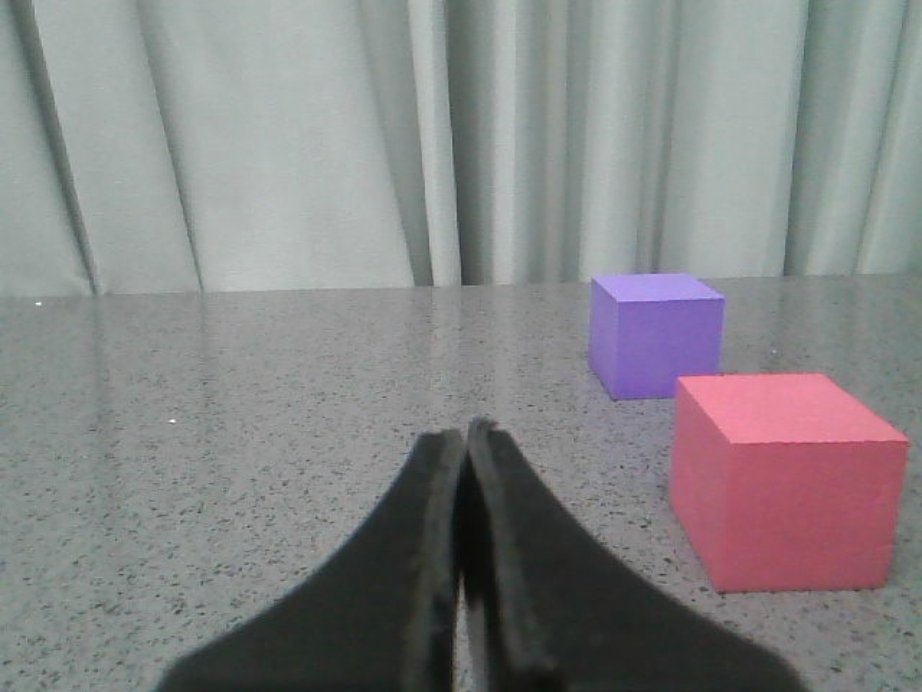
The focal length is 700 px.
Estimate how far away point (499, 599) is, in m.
0.073
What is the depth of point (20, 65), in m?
0.590
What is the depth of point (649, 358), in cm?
40.3
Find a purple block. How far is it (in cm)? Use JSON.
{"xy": [654, 323], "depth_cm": 39.7}
